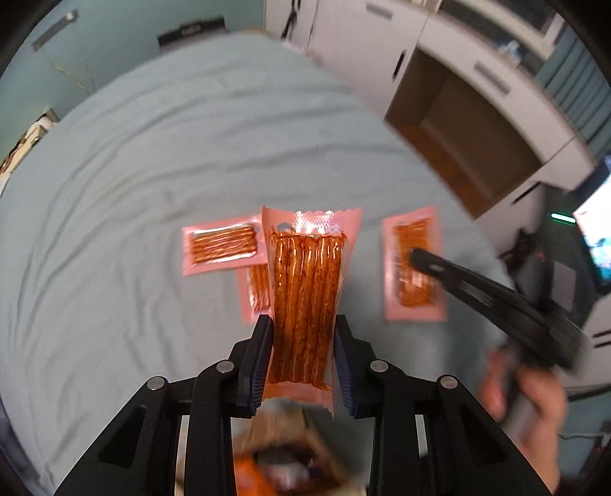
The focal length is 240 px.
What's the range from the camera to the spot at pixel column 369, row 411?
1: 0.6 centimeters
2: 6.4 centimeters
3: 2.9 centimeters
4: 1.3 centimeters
2

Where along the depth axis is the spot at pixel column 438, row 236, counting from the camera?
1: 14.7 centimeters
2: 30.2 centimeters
2

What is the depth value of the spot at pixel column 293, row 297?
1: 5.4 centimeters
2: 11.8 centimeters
2

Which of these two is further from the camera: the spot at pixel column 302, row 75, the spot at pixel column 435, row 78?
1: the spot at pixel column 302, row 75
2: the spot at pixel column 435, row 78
2

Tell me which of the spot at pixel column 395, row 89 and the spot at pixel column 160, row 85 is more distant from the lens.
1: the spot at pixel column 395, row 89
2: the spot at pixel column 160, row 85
1

